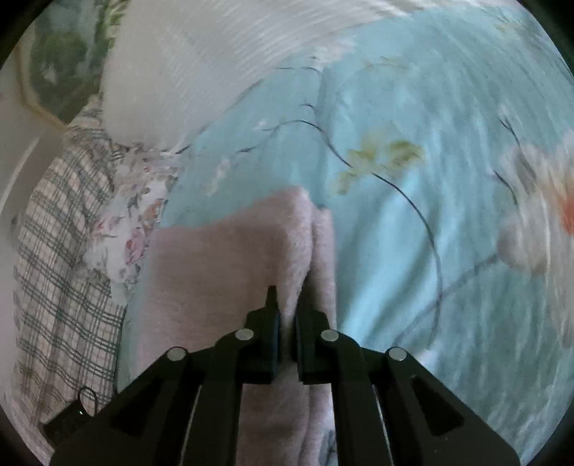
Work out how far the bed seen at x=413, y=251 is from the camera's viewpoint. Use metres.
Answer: 0.104 m.
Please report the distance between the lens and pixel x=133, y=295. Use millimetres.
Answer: 448 mm.
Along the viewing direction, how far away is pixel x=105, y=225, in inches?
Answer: 17.7 in.
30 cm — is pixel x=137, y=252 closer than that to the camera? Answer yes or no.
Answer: No.
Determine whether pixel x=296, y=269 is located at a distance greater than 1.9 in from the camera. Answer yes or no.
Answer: Yes.
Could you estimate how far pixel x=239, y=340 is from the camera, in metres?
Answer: 0.071 m.
